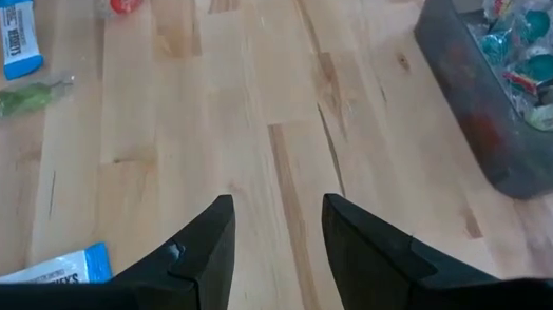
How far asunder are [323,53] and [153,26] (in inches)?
6.21

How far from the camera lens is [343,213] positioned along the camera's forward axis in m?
0.093

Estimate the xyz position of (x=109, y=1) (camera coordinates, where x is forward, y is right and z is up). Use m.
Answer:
(0.322, -0.162, 0.149)

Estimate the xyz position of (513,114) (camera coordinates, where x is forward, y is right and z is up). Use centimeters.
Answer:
(22.3, 14.8, 2.5)

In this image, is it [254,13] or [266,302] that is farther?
[254,13]

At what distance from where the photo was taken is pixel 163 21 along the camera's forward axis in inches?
12.36

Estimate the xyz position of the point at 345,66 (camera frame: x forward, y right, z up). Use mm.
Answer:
(300, 59, 76)

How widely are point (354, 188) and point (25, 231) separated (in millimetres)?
236

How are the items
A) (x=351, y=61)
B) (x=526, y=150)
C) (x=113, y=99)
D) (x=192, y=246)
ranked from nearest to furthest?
(x=192, y=246)
(x=526, y=150)
(x=113, y=99)
(x=351, y=61)

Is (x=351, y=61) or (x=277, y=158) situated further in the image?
(x=351, y=61)

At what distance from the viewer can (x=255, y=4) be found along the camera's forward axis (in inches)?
12.87

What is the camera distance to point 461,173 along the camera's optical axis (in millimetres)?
264

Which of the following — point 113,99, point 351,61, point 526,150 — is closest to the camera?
point 526,150

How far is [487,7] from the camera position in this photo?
0.304 metres

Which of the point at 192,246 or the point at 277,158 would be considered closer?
the point at 192,246

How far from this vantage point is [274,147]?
0.872 ft

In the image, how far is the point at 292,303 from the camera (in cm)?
22.1

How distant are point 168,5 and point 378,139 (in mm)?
231

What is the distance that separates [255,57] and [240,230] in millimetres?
152

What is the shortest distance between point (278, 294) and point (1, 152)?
0.236m

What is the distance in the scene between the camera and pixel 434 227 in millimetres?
246

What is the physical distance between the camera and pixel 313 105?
28.2 centimetres

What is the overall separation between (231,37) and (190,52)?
0.040 metres
